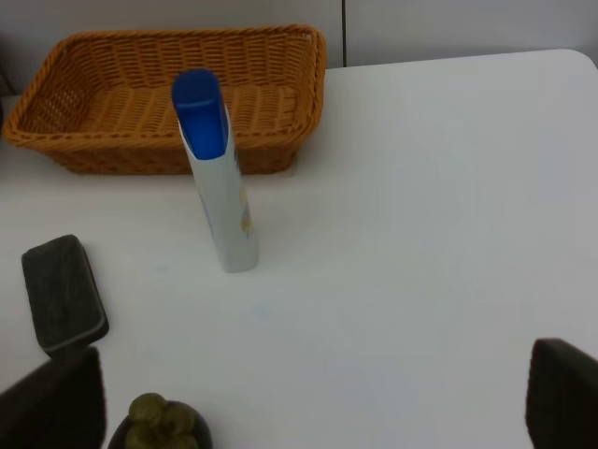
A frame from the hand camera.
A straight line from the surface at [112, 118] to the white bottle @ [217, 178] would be 0.292 m long.
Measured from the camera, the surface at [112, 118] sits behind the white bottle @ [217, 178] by 0.237 m.
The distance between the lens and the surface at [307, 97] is 0.531 m.
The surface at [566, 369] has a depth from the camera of 0.103 m.
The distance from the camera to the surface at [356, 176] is 0.536 m.
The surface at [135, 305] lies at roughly 0.454 m from the camera.
